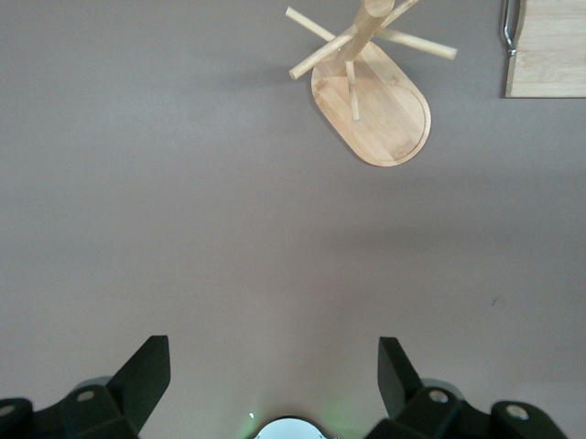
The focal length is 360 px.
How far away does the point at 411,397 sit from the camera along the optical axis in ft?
0.369

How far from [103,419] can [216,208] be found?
0.537m

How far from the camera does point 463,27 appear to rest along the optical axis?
54.6cm

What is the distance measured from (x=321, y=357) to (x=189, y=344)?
0.835 ft

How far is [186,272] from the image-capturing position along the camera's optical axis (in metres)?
0.643

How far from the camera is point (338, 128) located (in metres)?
0.573

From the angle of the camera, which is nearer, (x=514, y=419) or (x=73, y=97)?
(x=514, y=419)

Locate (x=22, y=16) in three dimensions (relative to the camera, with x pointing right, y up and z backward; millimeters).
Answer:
(-423, 321, -547)

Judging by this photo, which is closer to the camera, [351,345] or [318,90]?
[318,90]

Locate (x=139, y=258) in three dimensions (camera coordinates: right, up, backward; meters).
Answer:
(-0.282, -0.063, -0.638)

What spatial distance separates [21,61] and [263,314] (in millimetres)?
578

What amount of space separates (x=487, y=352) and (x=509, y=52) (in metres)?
0.533

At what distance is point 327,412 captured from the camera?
28.04 inches

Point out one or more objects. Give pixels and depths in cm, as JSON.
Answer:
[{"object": "rack", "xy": [389, 120], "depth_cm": 57.0}]

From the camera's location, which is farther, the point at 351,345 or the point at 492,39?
the point at 351,345

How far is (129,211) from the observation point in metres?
0.617

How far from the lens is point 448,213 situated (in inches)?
24.18

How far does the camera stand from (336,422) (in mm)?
717
